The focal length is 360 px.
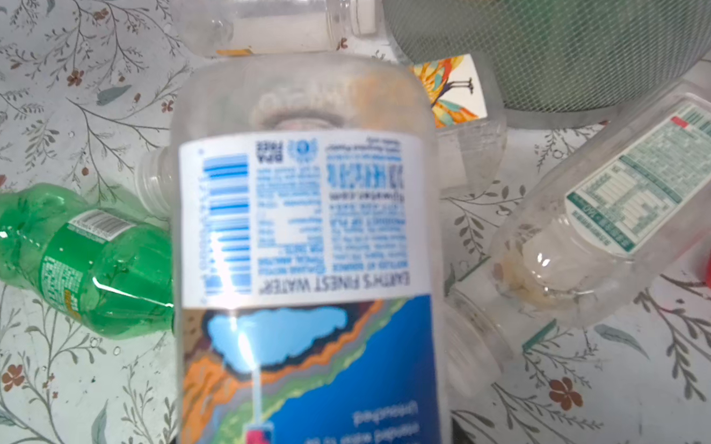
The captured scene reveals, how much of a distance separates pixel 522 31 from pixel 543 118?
0.199 feet

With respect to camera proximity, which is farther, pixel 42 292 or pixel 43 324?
pixel 43 324

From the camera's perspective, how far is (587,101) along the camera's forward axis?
21.9 cm

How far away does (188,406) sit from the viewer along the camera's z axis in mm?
61

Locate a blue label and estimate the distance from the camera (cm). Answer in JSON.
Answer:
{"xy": [309, 307], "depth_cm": 6.0}

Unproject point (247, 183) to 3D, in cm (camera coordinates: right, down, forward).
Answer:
(-1.9, -0.6, 6.2)

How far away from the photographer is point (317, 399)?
0.195 feet

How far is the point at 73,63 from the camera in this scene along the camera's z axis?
31.4 cm

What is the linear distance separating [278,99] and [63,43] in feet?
1.317

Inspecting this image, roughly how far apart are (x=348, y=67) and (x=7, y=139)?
371mm

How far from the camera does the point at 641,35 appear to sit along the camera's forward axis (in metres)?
0.186

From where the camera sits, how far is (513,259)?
6.46 inches

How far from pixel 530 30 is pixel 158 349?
26.1 centimetres

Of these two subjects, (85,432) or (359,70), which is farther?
(85,432)

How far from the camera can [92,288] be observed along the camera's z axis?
163mm

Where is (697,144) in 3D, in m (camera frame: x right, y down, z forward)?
(0.139, -0.030, 0.162)

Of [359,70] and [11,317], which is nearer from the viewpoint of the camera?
[359,70]

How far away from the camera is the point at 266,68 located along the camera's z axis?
68 millimetres
